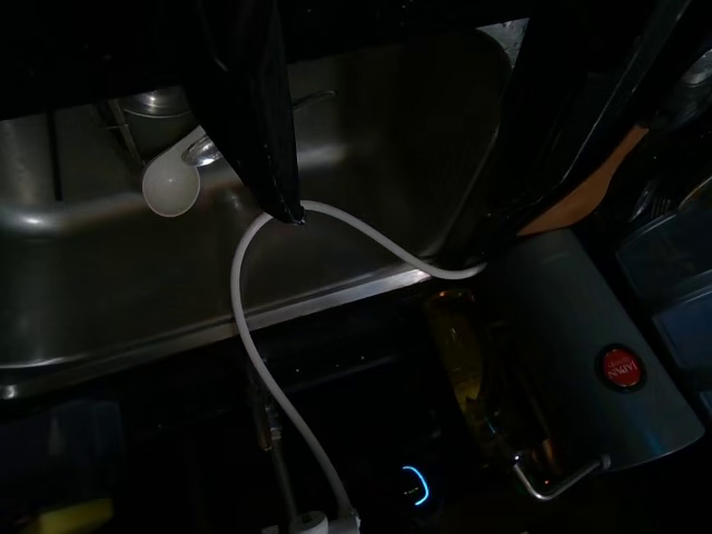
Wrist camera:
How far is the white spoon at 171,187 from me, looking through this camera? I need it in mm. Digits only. 518
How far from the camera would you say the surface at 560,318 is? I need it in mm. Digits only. 456
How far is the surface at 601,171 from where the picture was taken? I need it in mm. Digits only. 358
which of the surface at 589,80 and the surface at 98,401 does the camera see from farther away surface at 98,401
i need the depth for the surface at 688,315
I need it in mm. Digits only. 539
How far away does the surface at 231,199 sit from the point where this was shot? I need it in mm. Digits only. 558
